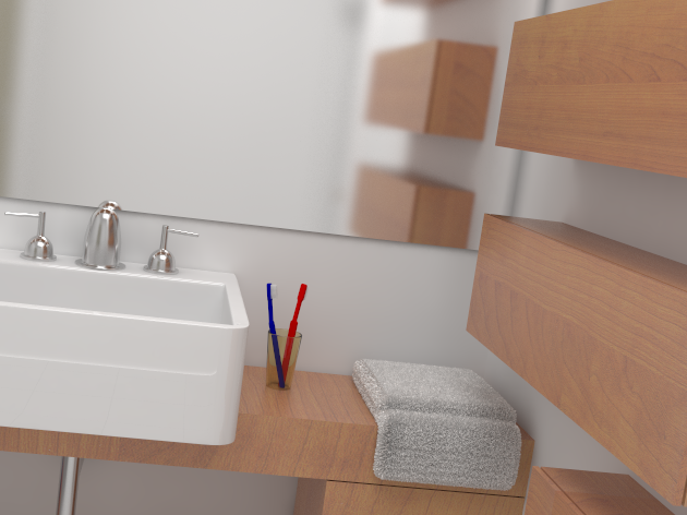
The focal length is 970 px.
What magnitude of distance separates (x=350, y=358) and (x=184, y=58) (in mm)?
799

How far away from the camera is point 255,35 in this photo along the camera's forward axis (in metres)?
2.15

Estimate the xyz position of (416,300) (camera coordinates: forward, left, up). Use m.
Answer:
(2.32, -0.17, -0.10)

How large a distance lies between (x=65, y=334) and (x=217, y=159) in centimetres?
66

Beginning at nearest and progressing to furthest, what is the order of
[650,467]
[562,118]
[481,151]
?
1. [650,467]
2. [562,118]
3. [481,151]

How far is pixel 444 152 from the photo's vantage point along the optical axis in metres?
2.26

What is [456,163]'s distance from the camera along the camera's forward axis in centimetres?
227

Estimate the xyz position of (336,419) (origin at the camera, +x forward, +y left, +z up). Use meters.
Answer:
(1.97, 0.02, -0.33)

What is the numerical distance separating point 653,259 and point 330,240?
0.88 meters

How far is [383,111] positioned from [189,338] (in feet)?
2.62

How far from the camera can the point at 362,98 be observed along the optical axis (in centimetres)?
221

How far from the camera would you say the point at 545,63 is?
5.72 feet

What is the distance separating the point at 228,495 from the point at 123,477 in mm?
255

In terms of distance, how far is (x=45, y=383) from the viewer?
1.66 meters

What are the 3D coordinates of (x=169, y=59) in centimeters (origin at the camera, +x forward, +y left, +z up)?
(212, 39, 44)

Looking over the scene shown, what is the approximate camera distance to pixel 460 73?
2234 millimetres

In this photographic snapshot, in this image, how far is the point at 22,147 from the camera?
2.10 meters

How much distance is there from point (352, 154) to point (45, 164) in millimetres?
697

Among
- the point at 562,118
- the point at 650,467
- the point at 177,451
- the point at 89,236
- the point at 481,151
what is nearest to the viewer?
the point at 650,467

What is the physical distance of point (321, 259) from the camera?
2263mm

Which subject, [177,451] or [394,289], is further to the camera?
[394,289]

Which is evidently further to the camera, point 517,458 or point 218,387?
point 517,458

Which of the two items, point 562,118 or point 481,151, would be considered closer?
point 562,118
